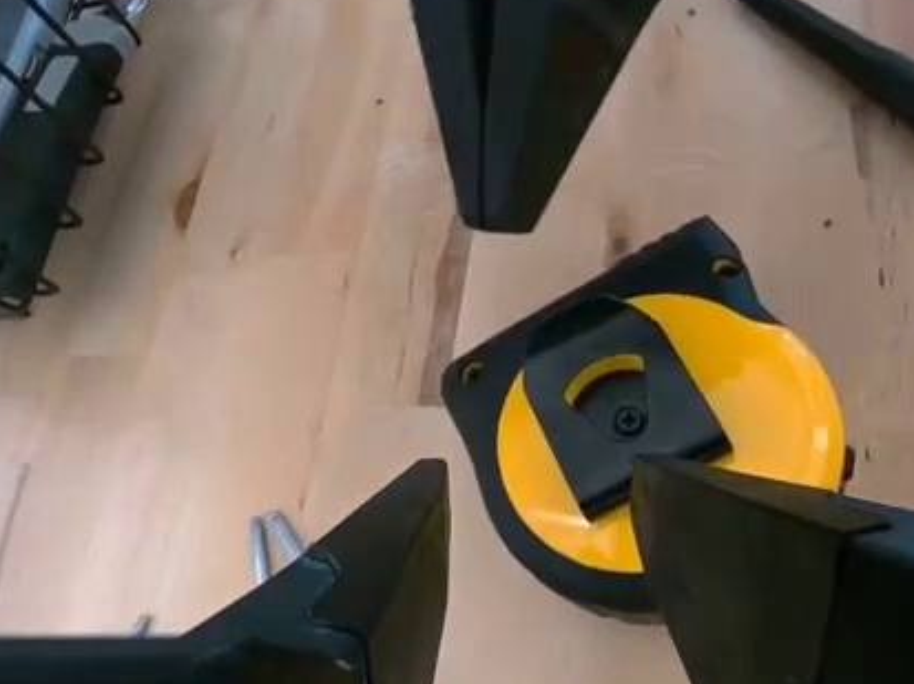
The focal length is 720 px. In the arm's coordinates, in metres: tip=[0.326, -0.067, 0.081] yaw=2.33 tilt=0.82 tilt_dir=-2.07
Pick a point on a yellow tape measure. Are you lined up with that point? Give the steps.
Yellow tape measure: at (651, 421)
Spot straight below the gripper: (592, 543)
Gap right in the image ~ 0.014 m
Gap up in the image ~ 0.022 m
Image right, in the arm's axes = (cos(yaw), sin(yaw)) = (cos(2.33), sin(2.33)) = (-0.688, 0.725)
Image up, in the arm's axes = (-sin(yaw), cos(yaw)) = (-0.725, -0.688)
Move = gap right * image right + gap up * image up = 0.014 * (-0.688, 0.725) + 0.022 * (-0.725, -0.688) = (-0.026, -0.005) m
New position = tip + move = (0.326, -0.067) + (-0.026, -0.005) = (0.300, -0.072) m
Distance to move = sqrt((-0.026)**2 + (-0.005)**2) = 0.026 m
Lined up (within 0.02 m)? 0.026 >= 0.02, so no
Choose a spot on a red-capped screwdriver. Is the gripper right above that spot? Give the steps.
Red-capped screwdriver: at (884, 78)
Spot straight below the gripper: (592, 543)
Gap right in the image ~ 0.086 m
Gap up in the image ~ 0.132 m
Image right, in the arm's axes = (cos(yaw), sin(yaw)) = (cos(2.33), sin(2.33)) = (-0.688, 0.725)
Image up, in the arm's axes = (-sin(yaw), cos(yaw)) = (-0.725, -0.688)
Move = gap right * image right + gap up * image up = 0.086 * (-0.688, 0.725) + 0.132 * (-0.725, -0.688) = (-0.155, -0.028) m
New position = tip + move = (0.326, -0.067) + (-0.155, -0.028) = (0.171, -0.095) m
Distance to move = sqrt((-0.155)**2 + (-0.028)**2) = 0.158 m
Lined up (within 0.02 m)? 0.158 >= 0.02, so no
